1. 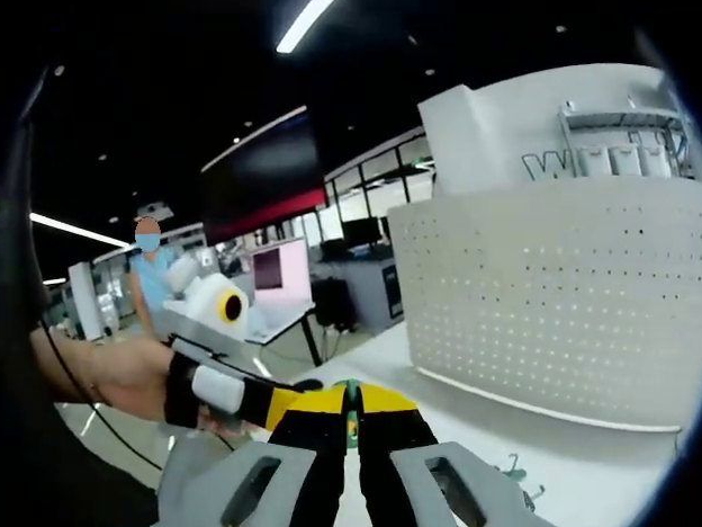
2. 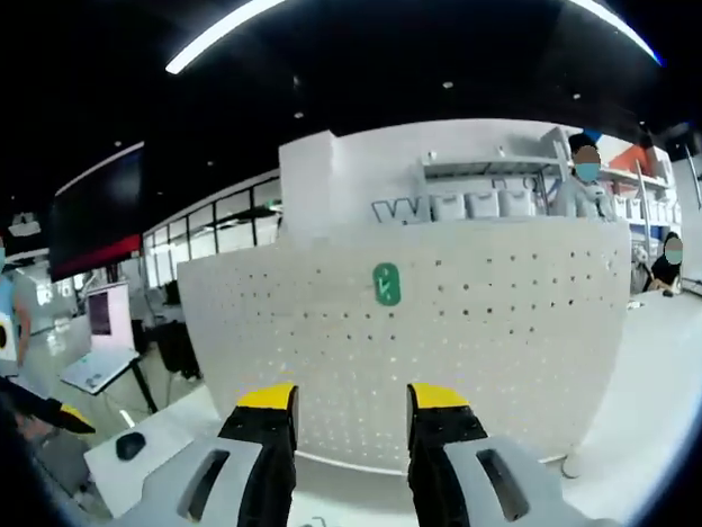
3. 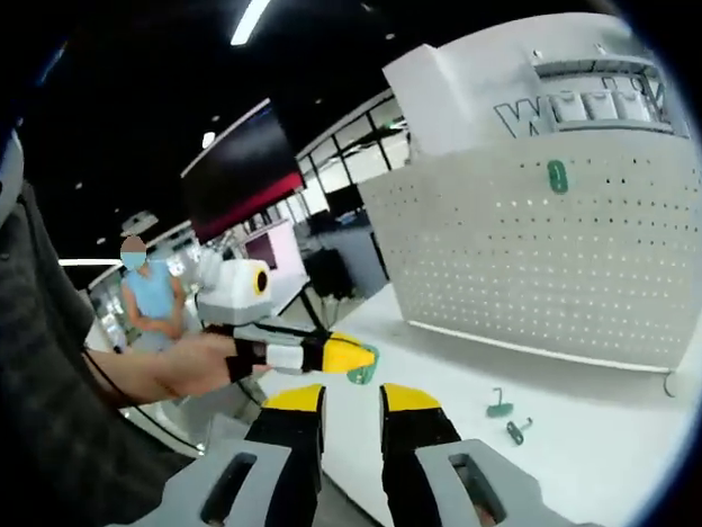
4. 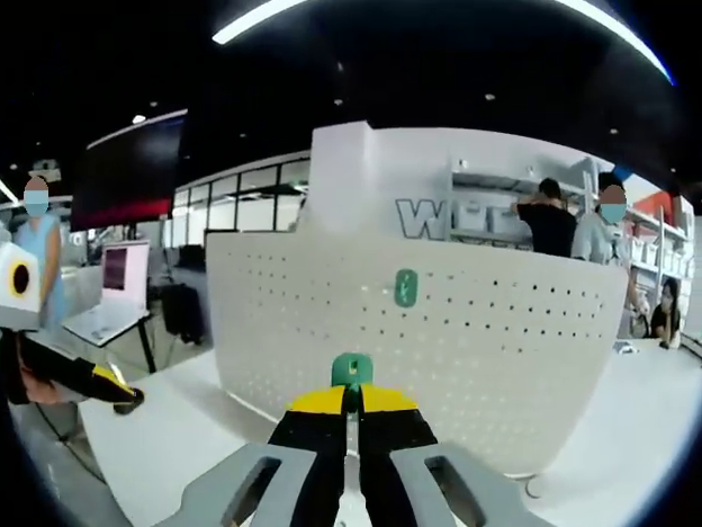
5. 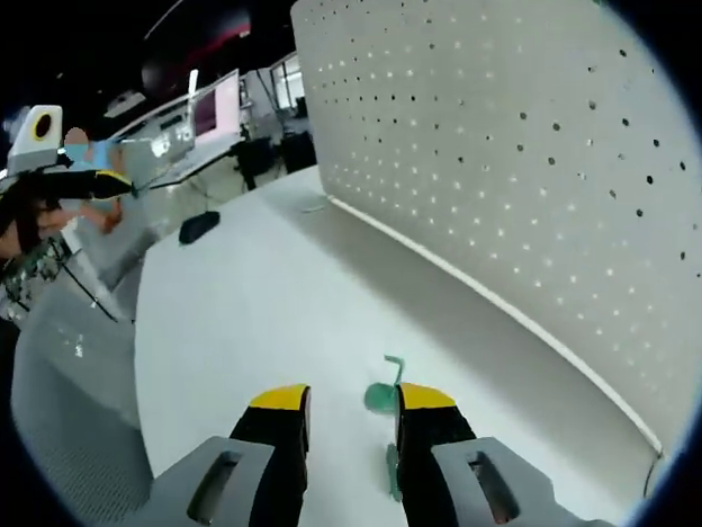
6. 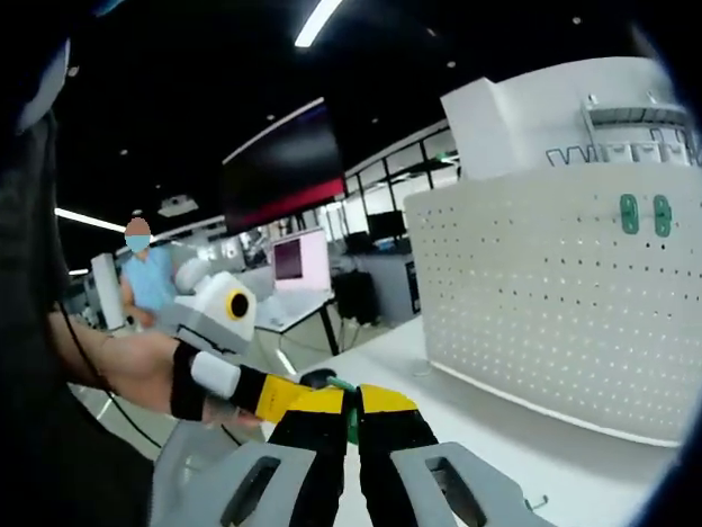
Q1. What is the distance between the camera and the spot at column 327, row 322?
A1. approx. 1.01 meters

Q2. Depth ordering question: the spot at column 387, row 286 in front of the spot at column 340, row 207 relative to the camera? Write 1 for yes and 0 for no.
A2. 1

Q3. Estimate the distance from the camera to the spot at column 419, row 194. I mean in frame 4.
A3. approx. 2.62 meters

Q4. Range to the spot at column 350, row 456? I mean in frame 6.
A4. approx. 0.28 meters

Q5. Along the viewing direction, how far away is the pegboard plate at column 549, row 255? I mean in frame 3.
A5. approx. 0.26 meters

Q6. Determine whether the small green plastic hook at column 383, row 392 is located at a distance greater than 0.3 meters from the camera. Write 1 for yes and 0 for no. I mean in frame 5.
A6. 0

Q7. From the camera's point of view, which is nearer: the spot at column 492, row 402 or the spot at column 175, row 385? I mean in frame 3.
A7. the spot at column 175, row 385

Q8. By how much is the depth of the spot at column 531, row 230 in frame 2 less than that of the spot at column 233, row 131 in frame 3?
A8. 0.48 meters

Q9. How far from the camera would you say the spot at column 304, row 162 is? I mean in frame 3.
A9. approx. 5.28 meters

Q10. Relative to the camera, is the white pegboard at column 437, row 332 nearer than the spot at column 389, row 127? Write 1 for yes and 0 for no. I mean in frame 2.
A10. 1

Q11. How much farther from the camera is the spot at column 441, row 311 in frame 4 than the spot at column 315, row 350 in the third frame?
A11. 0.06 meters

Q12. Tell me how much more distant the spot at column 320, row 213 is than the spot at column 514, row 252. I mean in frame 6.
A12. approx. 5.75 meters

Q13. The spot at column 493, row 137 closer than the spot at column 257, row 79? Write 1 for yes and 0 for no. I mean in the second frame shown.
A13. 0

